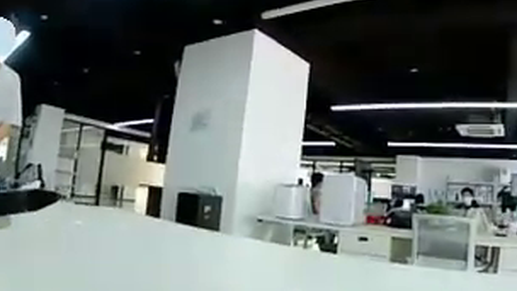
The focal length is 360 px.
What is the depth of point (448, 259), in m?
2.065
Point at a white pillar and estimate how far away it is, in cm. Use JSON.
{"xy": [242, 87], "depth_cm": 335.4}
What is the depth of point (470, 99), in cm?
466.6
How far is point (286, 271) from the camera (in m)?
0.880
